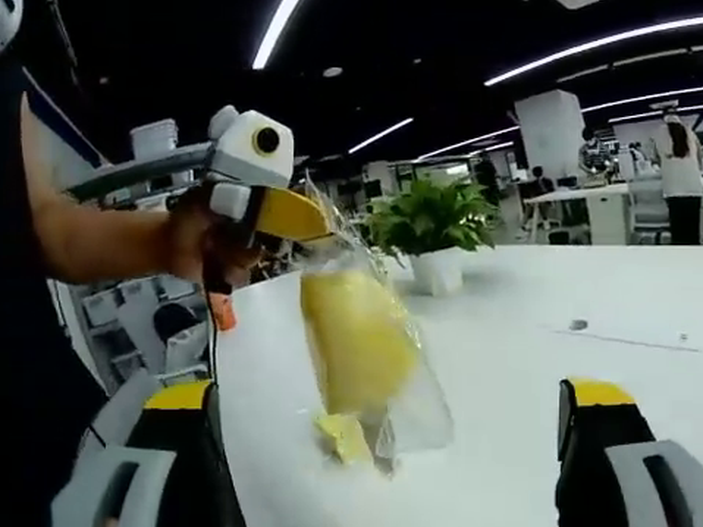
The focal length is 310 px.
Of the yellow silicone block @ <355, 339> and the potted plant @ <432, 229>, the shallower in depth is the yellow silicone block.
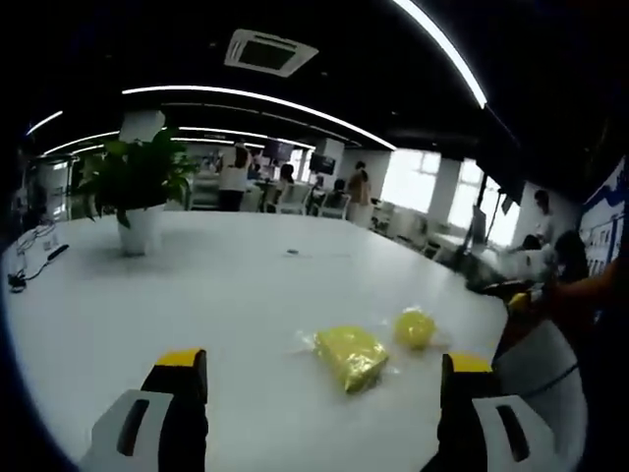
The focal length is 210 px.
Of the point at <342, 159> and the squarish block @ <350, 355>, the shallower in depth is the squarish block @ <350, 355>.
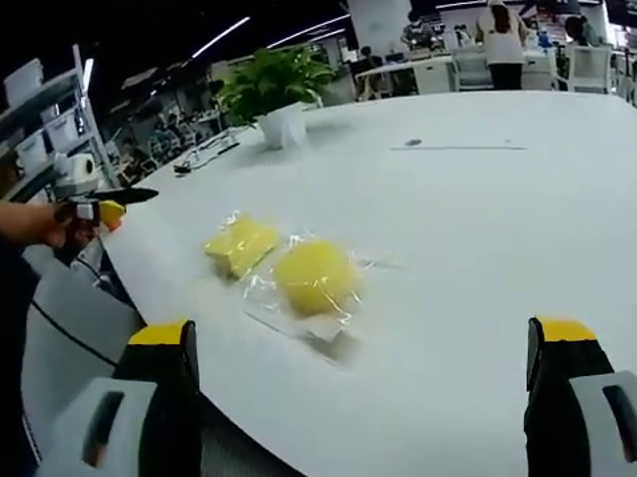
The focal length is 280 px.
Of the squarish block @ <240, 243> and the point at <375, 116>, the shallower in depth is the squarish block @ <240, 243>.
